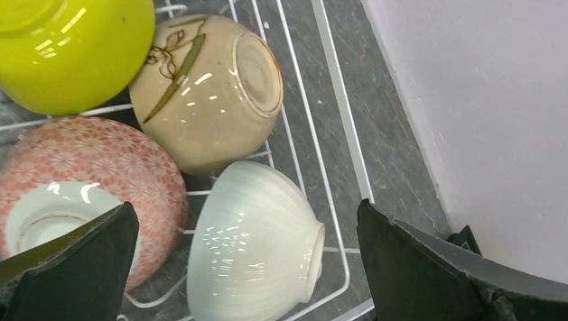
**Question:** From where this photo was taken, how far away is pixel (x=173, y=256)?
**Answer:** approximately 32.0 cm

**Question:** Say the depth of pixel (x=325, y=36).
**Answer:** approximately 29.0 cm

**Question:** From the camera, how far is pixel (x=246, y=259)?
**Answer:** approximately 22.4 cm

**Question:** Report the point-to-point distance between pixel (x=27, y=60) and pixel (x=133, y=153).
**Answer:** approximately 7.2 cm

